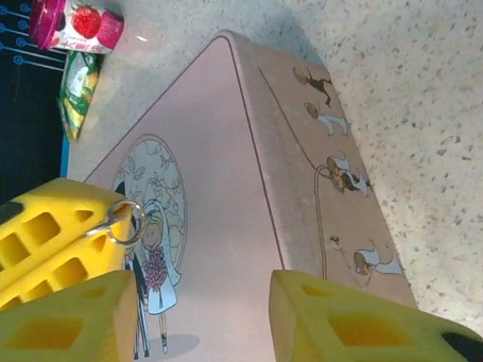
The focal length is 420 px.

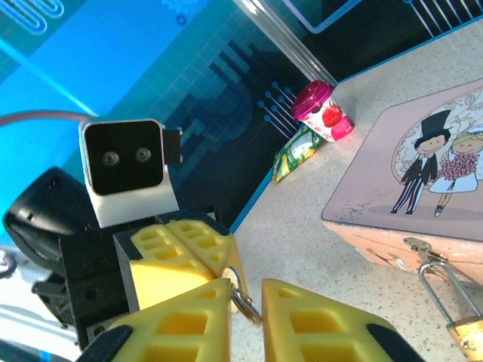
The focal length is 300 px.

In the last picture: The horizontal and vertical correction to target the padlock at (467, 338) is 16 cm right and 12 cm down.
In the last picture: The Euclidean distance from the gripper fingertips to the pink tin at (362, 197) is 24 cm.
